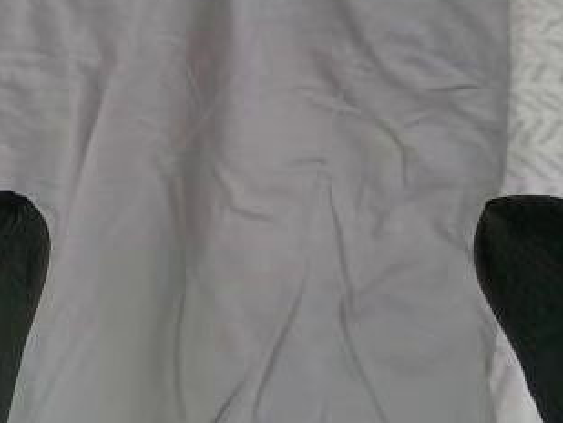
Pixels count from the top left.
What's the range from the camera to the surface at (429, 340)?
roughly 40.0 cm

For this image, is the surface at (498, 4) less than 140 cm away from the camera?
yes

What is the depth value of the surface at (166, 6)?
roughly 64.5 cm

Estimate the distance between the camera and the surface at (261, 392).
roughly 36.8 cm

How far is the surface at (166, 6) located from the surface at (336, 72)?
roughly 19.3 cm

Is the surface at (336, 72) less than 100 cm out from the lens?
yes

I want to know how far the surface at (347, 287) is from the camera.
roughly 39.5 cm

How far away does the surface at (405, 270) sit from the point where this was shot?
roughly 40.2 cm

